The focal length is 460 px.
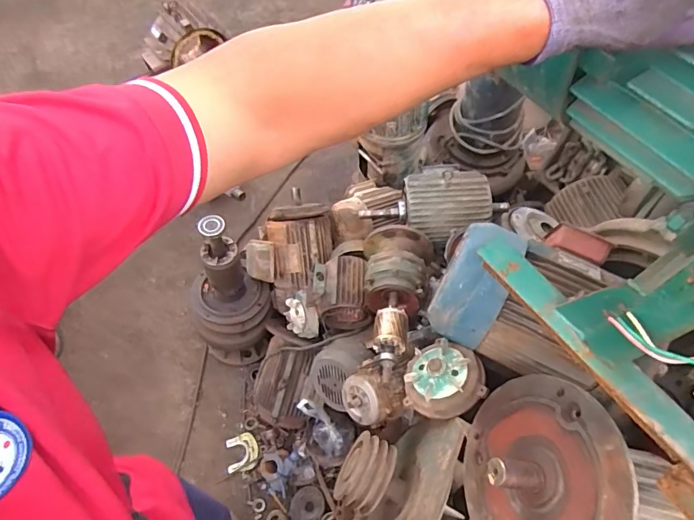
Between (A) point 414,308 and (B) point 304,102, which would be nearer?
(B) point 304,102

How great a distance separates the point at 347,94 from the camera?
0.316 m

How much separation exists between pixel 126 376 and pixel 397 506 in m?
1.052

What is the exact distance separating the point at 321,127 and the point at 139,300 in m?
1.571

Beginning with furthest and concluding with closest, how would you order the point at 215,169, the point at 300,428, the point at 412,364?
1. the point at 300,428
2. the point at 412,364
3. the point at 215,169

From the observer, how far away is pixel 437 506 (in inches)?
30.28

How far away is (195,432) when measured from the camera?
1423 millimetres

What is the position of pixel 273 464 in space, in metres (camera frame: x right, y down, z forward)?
(-0.213, 0.595, 1.331)

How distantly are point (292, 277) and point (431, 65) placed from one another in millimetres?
1042

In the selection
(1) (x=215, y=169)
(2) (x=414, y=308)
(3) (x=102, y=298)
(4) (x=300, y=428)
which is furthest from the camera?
(3) (x=102, y=298)

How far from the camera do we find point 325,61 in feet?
0.993

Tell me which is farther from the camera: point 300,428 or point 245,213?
point 245,213

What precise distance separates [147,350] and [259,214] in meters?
0.669

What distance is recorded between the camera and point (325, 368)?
1.154 meters

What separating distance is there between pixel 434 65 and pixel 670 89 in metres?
0.229

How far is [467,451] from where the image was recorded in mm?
805

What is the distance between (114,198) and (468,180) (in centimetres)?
104.2

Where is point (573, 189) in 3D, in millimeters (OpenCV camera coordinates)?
(677, -211, 1371)

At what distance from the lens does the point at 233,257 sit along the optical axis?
1184 millimetres

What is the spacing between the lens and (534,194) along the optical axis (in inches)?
68.50

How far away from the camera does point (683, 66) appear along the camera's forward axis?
1.265ft

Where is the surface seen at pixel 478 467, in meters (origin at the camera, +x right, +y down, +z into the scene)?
(0.223, 0.352, 0.779)

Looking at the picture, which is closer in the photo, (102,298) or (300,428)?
(300,428)
